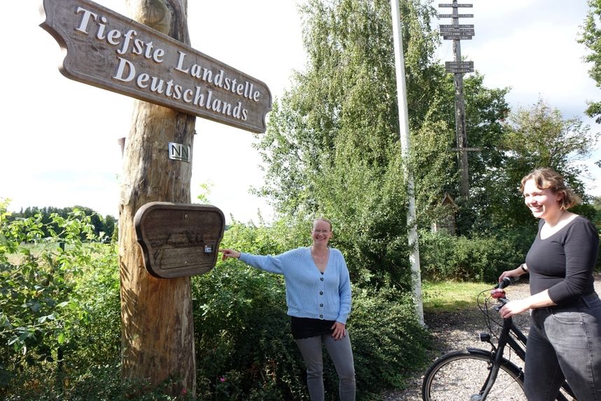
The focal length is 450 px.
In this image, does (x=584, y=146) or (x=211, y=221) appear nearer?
(x=211, y=221)

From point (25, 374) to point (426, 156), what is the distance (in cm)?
650

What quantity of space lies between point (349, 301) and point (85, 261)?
212 centimetres

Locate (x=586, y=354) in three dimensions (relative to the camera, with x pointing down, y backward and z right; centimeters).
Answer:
(84, -243, 156)

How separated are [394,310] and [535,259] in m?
3.39

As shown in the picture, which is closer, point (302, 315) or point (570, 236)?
point (570, 236)

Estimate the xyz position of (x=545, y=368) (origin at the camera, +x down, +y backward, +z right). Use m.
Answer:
(1.05, -2.79, 1.53)

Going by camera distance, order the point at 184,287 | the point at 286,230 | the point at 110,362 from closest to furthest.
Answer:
the point at 184,287
the point at 110,362
the point at 286,230

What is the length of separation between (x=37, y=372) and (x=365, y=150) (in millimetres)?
12740

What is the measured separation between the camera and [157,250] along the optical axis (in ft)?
9.27

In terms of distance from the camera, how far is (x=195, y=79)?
314 cm

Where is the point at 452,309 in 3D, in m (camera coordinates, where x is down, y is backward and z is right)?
(2.16, -8.84, 3.02)

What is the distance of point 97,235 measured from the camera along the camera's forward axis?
12.7ft

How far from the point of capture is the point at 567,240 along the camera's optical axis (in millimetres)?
2471

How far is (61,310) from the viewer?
11.5 ft

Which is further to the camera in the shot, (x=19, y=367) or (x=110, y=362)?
(x=110, y=362)

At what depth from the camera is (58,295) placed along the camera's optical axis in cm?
340

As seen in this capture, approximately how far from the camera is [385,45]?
16906mm

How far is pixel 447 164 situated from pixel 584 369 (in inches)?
420

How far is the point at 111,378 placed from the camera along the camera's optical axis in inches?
115

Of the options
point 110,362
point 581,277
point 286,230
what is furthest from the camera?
point 286,230

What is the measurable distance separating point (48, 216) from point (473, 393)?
3694 mm

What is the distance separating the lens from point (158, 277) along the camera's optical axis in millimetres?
2836
